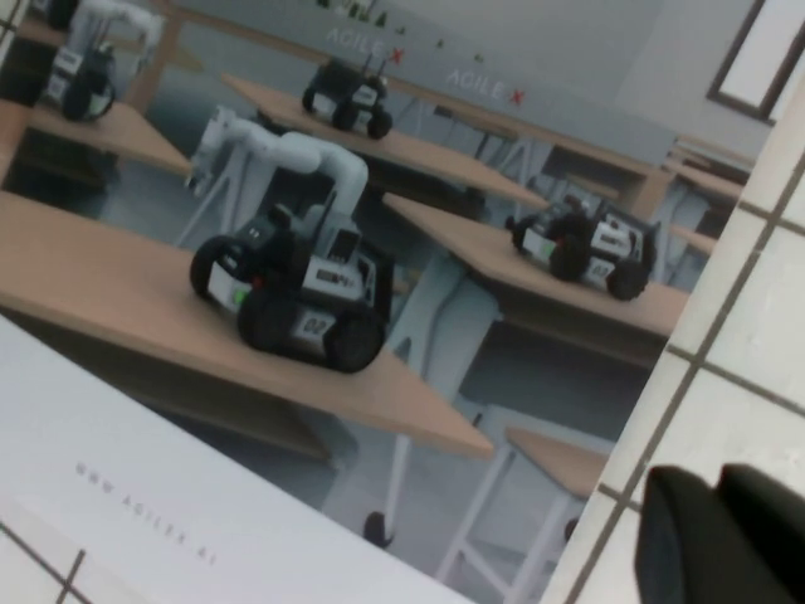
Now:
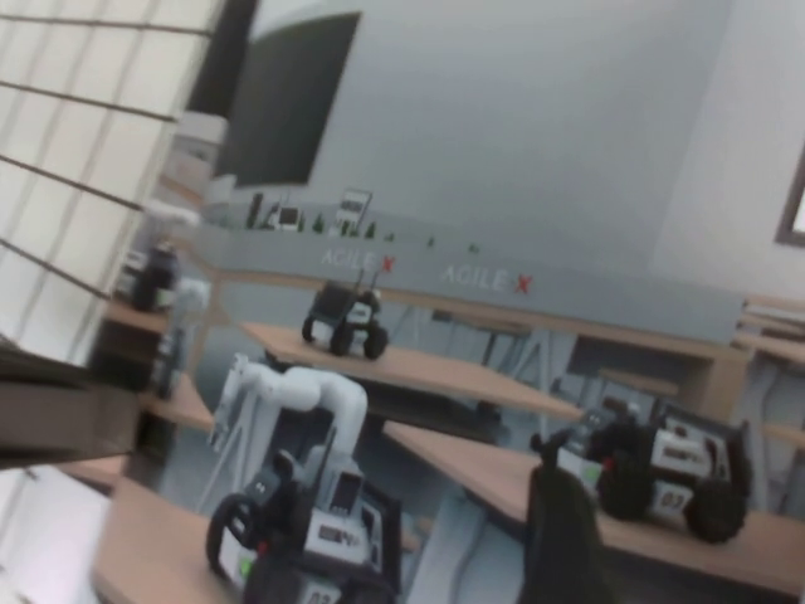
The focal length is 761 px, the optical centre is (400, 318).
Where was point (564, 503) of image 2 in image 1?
on the gripper
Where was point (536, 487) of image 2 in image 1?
on the gripper
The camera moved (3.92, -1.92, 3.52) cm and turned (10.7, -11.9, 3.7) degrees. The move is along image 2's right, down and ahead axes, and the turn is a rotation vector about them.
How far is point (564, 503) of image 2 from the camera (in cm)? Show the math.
Match in image 1: it moves with the camera, so can't triangulate
Estimated depth ≈ 10.1 cm
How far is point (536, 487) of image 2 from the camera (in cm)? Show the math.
Match in image 1: it moves with the camera, so can't triangulate
Estimated depth ≈ 10.7 cm
